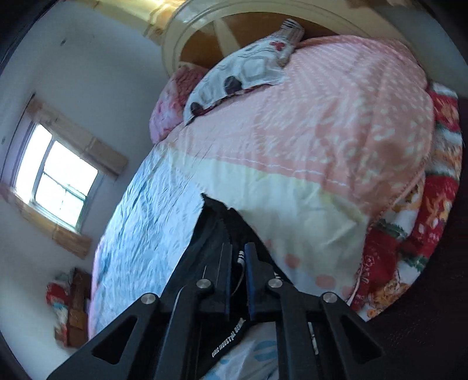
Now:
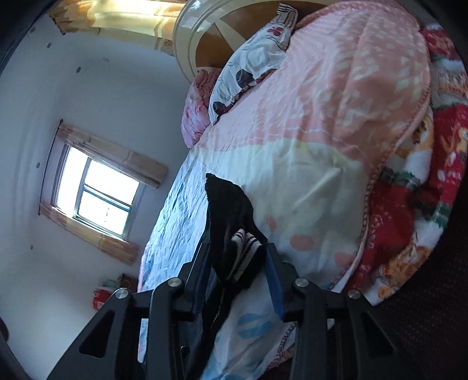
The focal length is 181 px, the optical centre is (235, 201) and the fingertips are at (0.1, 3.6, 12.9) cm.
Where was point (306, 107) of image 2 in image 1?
[329, 154]
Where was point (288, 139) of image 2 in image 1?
[309, 182]
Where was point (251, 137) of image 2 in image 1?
[246, 157]
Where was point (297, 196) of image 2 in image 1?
[320, 241]
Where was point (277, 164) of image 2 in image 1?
[300, 206]
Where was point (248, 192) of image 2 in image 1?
[250, 220]
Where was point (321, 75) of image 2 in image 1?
[339, 120]
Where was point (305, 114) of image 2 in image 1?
[328, 161]
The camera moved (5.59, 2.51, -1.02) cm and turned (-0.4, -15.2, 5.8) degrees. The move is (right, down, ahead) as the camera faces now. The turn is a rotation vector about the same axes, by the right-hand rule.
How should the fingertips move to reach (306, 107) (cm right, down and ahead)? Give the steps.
Same point in image 1: (329, 154)
Lens distortion: noticeable, but triangulation still works here
Corrected for the turn = (329, 154) rotated by (0.4, 15.2, -5.8) degrees = (395, 129)
Shift in x = 395 - 306 = 89 px
Pixels from centre = 395 - 235 = 160 px
Depth = (focal length · move right - pixels from centre · move ahead) / shift = (181 · 5.59 - 160 · (-1.02)) / 89 = (1011.79 - (-163.2)) / 89 = 1174.99 / 89 = 13.2 cm
Right of the camera ≈ 6.1 cm
Down from the camera ≈ -8.2 cm
From the fingertips = (right, down, depth) - fingertips = (6.1, -8.2, 13.2) - (0.1, 3.6, 12.9) = (6.0, -11.8, 0.3) cm
Between the fingers? no
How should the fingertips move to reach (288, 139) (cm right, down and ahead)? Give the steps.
Same point in image 1: (309, 182)
Lens distortion: small
Corrected for the turn = (309, 182) rotated by (0.4, 15.2, -5.8) degrees = (371, 166)
Shift in x = 371 - 288 = 83 px
Pixels from centre = 371 - 235 = 136 px
Depth = (focal length · move right - pixels from centre · move ahead) / shift = (181 · 5.59 - 136 · (-1.02)) / 83 = (1011.79 - (-138.72)) / 83 = 1150.51 / 83 = 13.9 cm
Right of the camera ≈ 4.4 cm
Down from the camera ≈ -5.2 cm
From the fingertips = (right, down, depth) - fingertips = (4.4, -5.2, 13.9) - (0.1, 3.6, 12.9) = (4.3, -8.8, 1.0) cm
Between the fingers? no
